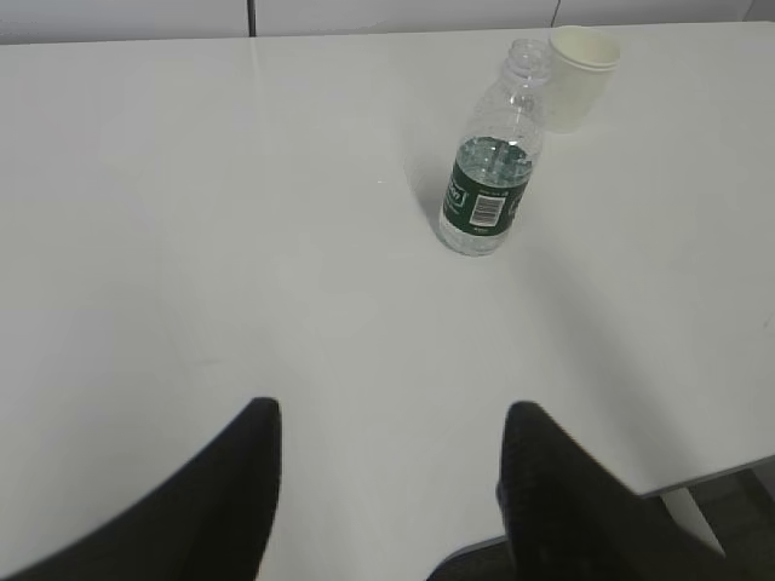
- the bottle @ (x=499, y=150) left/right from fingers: Right by 7cm.
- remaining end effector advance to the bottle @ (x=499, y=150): 29cm.
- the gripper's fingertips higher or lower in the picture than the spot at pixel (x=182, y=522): Higher.
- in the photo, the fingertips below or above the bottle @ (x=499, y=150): Below.
